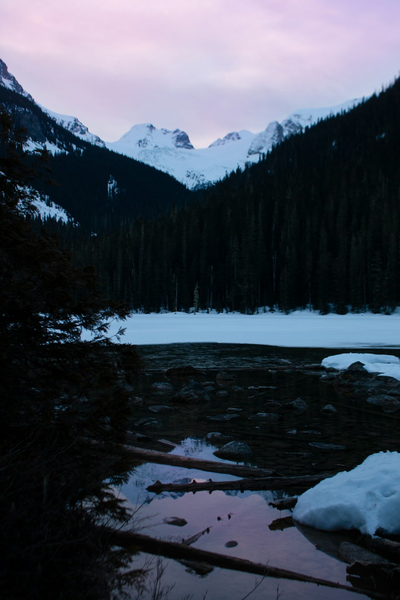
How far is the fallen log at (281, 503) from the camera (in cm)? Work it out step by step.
Endpoints: (268, 505), (297, 500)
Real size ≈ 35.4 cm
Size in pixels = √((297 - 268)² + (505 - 500)²) = 29 px
Focal length ≈ 390 px
Depth = focal length · real size / size in pixels = 390 · 35.4 / 29 = 476.1 cm
